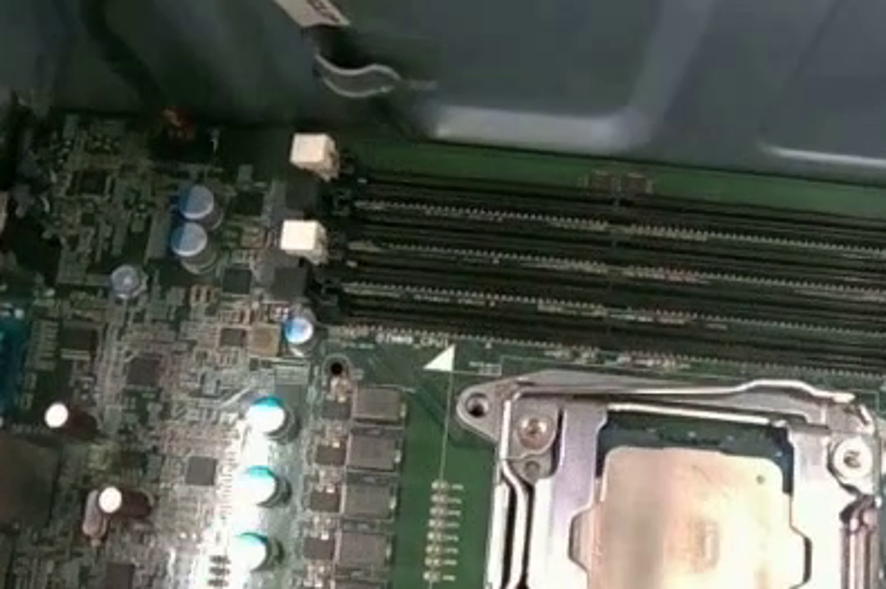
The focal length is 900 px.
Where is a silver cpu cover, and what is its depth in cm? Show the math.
Position in the image: (675, 551)
Endpoints: (491, 545), (880, 562)
Apparent span = sqrt((880 - 491)**2 + (562 - 545)**2) = 389 px
True span ~ 8.3 cm
Depth = focal length * true span / apparent span = 900 * 8.3 / 389 = 19.2 cm
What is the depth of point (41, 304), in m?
0.201
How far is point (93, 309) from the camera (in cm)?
20.1
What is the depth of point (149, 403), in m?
0.197
